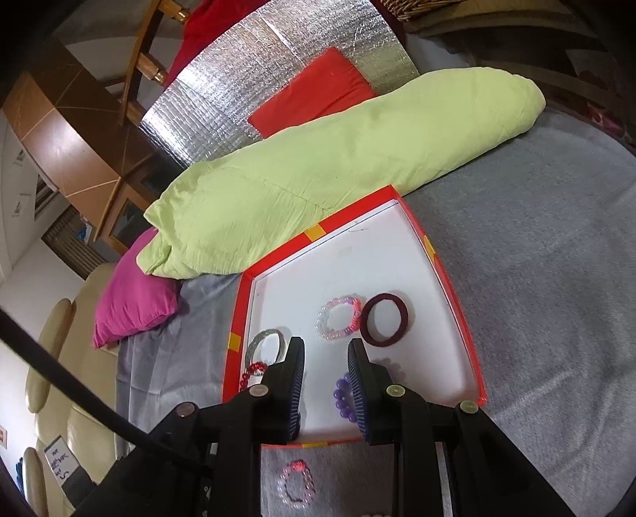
Query: Range to pixel 450,354 (cm)? A rough figure will do. Don't use digits.
Result: Seventeen centimetres
Query: which is deeper pixel 337,225 or pixel 393,342
Result: Pixel 337,225
Query: Of pixel 330,149 and pixel 462,276, which is a longer way from the camera?
Result: Pixel 330,149
Query: Pixel 382,134 — depth (cm)? A rough figure will do. Don't use digits.
Result: Twenty-eight centimetres
Query: Checking: how far is pixel 355,151 from my camera right now (cm)? A rough figure will do. Don't use digits.
Result: Thirty centimetres
Query: Can you estimate how far pixel 393,342 is from pixel 337,225 (cm)? A rough figure will do. Don't use digits.
Result: Nineteen centimetres
Query: If you measured straight from pixel 382,134 to pixel 450,354 with a ruler, what would you get (cm)? A rough figure will do. Don't use digits.
Result: Twenty-eight centimetres
